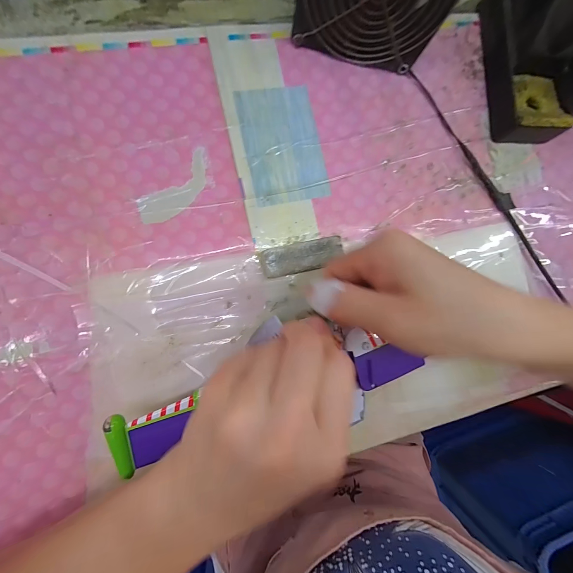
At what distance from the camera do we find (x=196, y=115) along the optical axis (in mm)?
215

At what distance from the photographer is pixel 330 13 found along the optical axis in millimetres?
201

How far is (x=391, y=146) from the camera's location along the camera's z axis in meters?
0.24

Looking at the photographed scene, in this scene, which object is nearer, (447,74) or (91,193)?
(91,193)

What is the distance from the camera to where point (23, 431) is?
18.1 centimetres

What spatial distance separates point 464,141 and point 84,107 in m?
0.34

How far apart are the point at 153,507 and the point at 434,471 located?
2.705 feet

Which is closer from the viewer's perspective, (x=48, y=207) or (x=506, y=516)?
(x=48, y=207)

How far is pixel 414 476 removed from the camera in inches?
12.57

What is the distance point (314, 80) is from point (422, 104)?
0.357 feet

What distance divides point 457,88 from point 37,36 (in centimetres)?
37.1

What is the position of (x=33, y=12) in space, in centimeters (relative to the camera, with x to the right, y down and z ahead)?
(-19.8, -21.4, 19.7)

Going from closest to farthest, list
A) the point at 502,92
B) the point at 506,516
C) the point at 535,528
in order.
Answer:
the point at 502,92, the point at 535,528, the point at 506,516

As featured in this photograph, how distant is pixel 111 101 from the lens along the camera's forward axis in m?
0.20

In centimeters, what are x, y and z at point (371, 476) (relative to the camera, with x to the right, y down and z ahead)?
(9.6, 21.7, 28.8)

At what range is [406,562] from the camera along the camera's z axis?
0.16 m

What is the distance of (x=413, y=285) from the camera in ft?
0.41

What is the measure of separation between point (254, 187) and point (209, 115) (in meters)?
0.07

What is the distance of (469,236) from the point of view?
10.00 inches

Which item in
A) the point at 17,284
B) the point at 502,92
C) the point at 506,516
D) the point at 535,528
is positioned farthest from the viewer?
the point at 506,516

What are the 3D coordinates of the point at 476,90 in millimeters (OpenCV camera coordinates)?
(193, -200, 257)

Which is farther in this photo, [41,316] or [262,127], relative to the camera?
[262,127]

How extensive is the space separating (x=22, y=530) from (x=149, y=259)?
208mm
